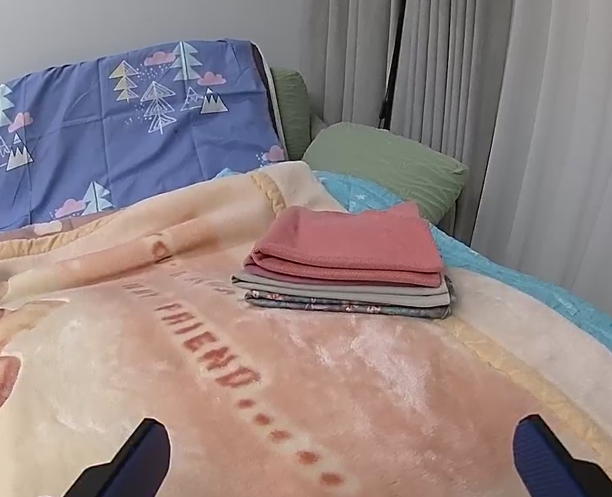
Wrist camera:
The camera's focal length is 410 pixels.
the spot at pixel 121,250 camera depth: 61.9 cm
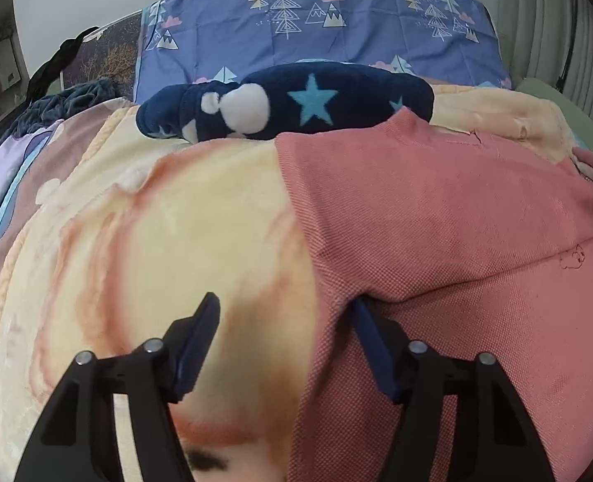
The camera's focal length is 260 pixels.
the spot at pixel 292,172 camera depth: 17.4 cm
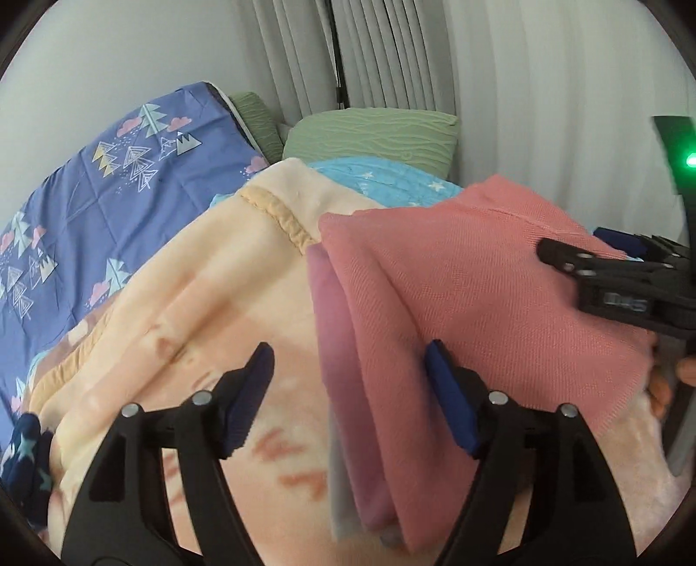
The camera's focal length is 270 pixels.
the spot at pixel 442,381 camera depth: 7.9 cm
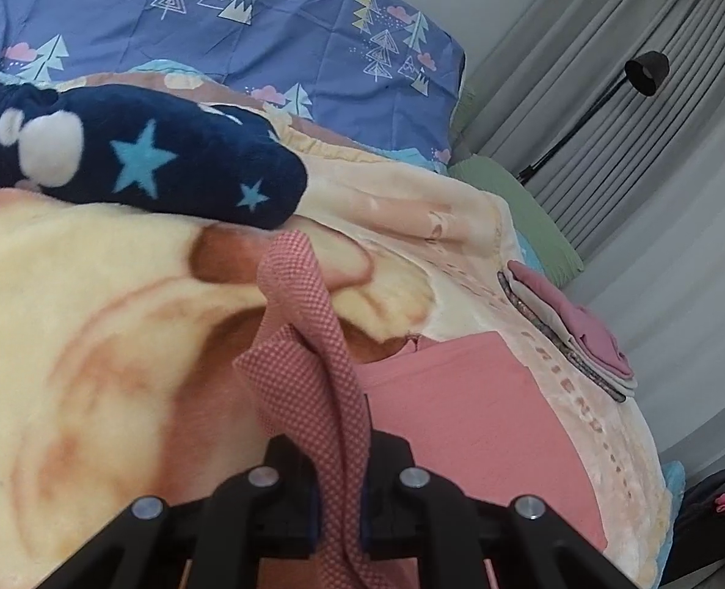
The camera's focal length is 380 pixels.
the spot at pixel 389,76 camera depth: 96.8 cm
